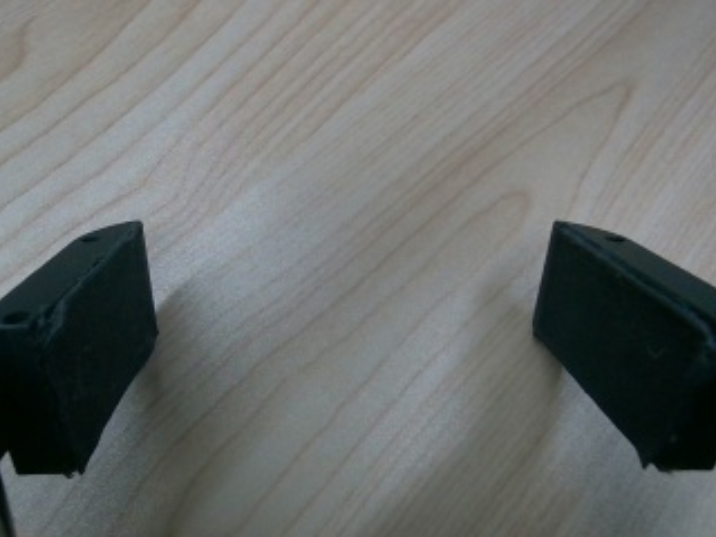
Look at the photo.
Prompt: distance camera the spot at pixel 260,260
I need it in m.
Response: That's 0.110 m.

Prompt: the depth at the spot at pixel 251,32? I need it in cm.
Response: Looks like 13.6 cm.

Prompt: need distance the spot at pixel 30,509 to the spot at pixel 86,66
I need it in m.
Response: Around 0.110 m, point to point.

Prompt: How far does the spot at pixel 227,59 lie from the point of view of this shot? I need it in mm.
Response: 132 mm, roughly.

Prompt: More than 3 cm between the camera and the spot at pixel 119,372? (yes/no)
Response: Yes.

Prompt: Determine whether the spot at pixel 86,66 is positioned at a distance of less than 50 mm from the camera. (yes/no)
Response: No.

